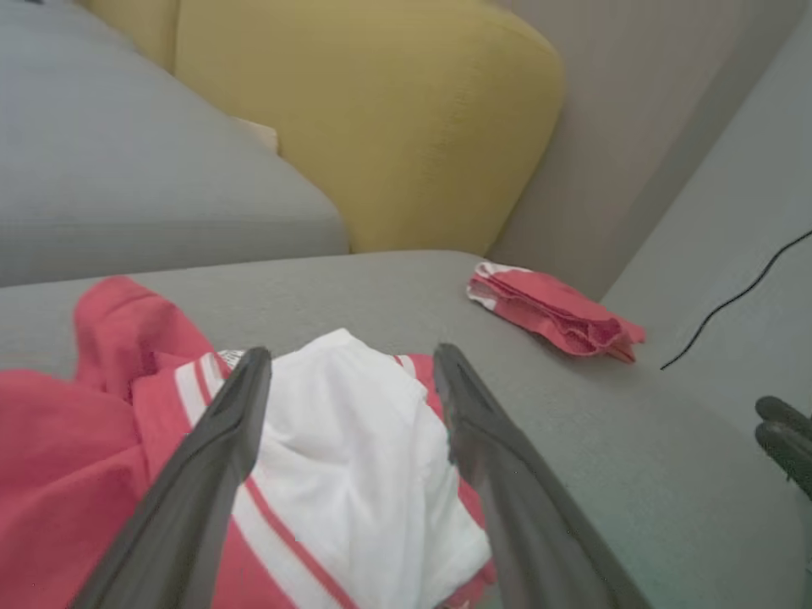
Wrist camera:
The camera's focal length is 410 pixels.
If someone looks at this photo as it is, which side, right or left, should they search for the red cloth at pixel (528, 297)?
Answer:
right
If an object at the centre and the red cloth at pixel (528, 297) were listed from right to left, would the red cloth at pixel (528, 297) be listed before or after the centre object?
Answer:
before
